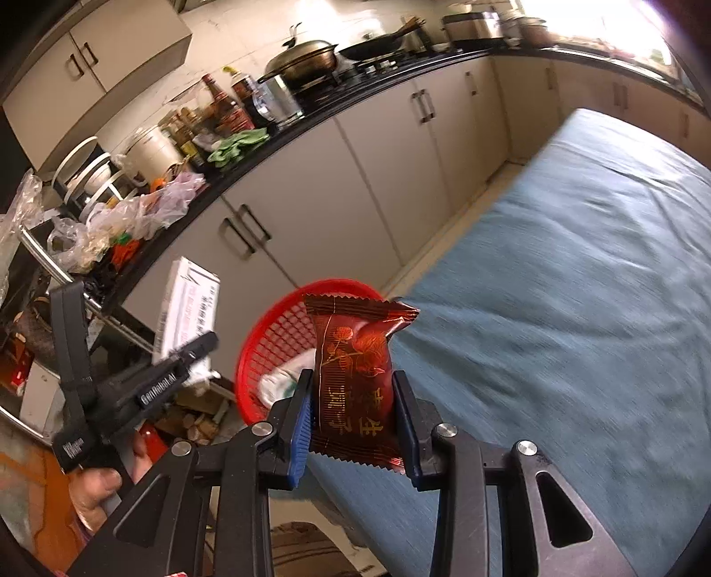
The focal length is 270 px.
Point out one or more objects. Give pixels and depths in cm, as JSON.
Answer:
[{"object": "red snack packet", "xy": [356, 377], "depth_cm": 9.8}]

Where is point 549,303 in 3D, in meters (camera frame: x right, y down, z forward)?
(0.130, -0.002, 0.144)

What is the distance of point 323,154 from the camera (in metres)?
0.688

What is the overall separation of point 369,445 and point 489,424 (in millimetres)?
77

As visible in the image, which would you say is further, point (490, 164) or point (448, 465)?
point (490, 164)

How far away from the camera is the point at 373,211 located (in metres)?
0.898

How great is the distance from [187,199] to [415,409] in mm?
652

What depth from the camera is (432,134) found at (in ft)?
2.902

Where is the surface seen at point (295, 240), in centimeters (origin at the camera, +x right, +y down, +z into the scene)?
(-16.1, -19.3, 77.0)

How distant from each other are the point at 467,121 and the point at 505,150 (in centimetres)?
49.5

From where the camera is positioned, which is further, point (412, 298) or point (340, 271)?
point (340, 271)

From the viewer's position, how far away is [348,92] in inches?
24.81

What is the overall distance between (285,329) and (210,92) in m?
0.780

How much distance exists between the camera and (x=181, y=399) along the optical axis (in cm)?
89.5

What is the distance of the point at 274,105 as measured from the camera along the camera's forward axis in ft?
1.947

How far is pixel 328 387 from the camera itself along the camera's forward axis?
98 mm

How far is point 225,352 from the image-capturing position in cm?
78.6

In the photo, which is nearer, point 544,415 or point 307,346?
point 544,415
